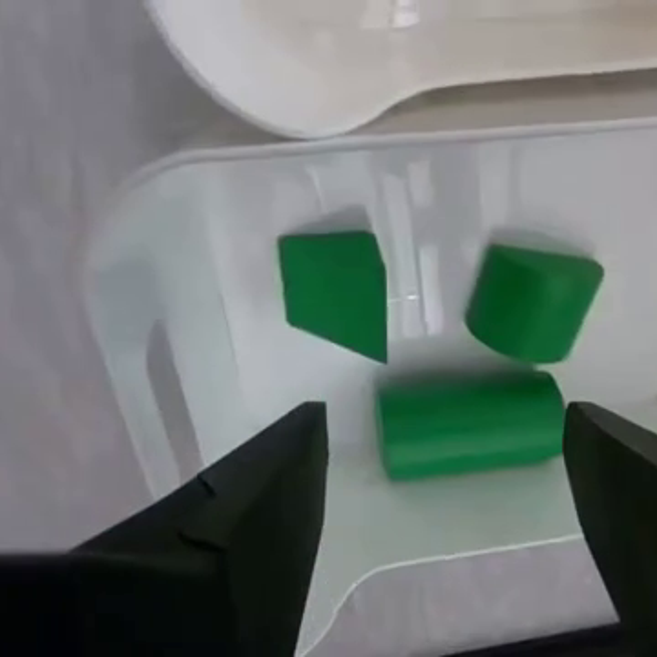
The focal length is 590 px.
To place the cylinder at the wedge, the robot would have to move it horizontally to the left in the image.
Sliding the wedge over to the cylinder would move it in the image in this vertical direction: down.
